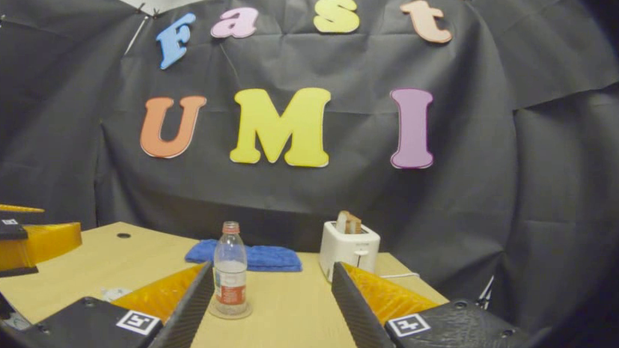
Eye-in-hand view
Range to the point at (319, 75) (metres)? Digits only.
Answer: 0.838
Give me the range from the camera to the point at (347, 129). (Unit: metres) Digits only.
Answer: 0.800
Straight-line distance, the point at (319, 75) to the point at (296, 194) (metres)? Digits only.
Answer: 0.511
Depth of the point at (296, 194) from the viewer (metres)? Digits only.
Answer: 0.827
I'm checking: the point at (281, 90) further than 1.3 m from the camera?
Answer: no
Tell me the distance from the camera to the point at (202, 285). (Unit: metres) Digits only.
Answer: 0.112
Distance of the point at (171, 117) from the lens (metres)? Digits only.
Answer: 0.936
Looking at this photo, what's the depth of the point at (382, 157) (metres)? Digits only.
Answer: 0.771
